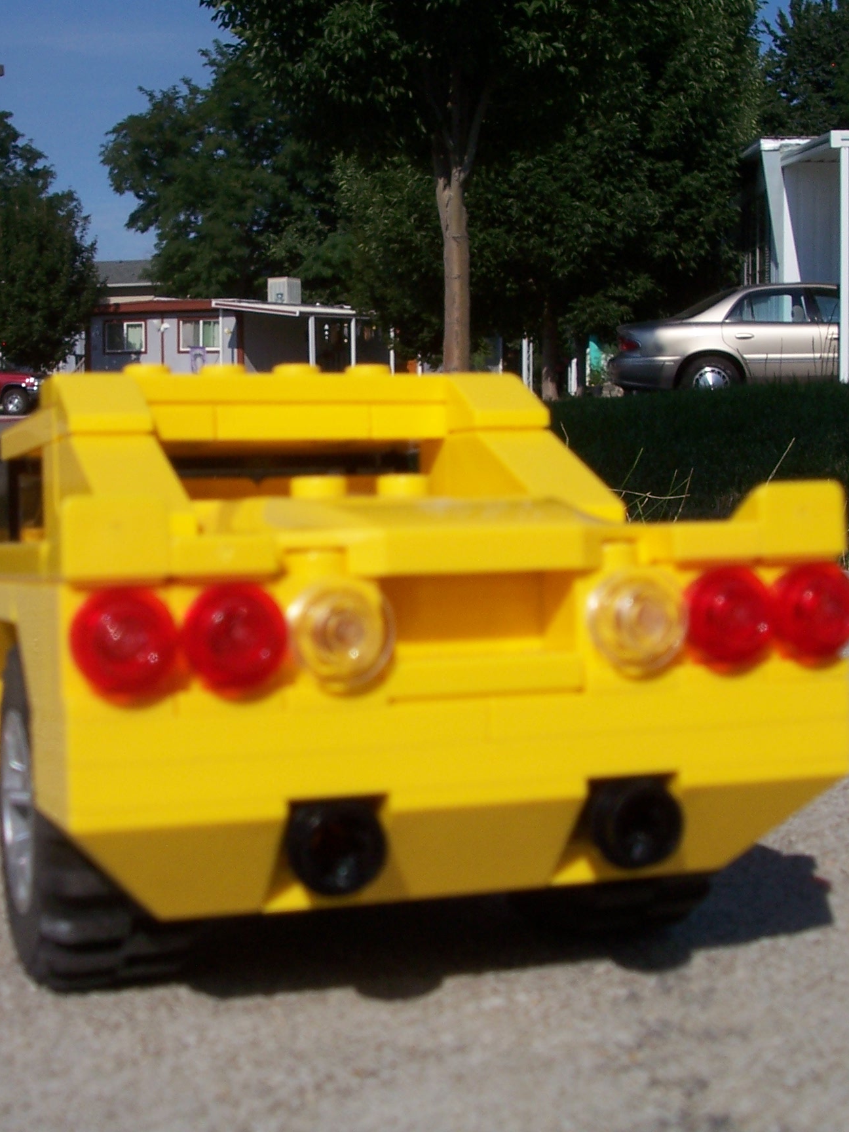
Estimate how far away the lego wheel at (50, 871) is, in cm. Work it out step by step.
Opposite edges: (6, 661), (190, 947)
True size ≈ 2.9 cm
Size in the image = sqrt((190 - 6)^2 + (947 - 661)^2) = 340 px
Focal length ≈ 1830 px
Distance = focal length * true size / size in the image = 1830 * 2.9 / 340 = 15.6 cm
